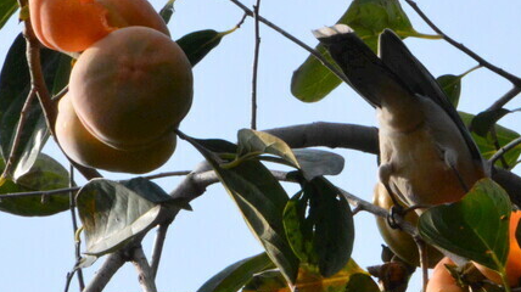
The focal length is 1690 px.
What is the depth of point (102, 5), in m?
0.755
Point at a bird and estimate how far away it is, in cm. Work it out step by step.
Pixel: (408, 119)
Opposite edges: (347, 24), (458, 200)
Span in the image = √((458 − 347)² + (200 − 24)²) = 208 px
True span ≈ 11.3 cm
Distance = focal length × true span / span in the image = 1690 × 11.3 / 208 = 91.8 cm
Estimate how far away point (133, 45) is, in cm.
72.0
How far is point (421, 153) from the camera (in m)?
0.905
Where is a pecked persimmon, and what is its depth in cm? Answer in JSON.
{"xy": [80, 6], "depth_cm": 74.5}
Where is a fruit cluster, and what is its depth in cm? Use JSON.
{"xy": [110, 71], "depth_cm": 71.5}
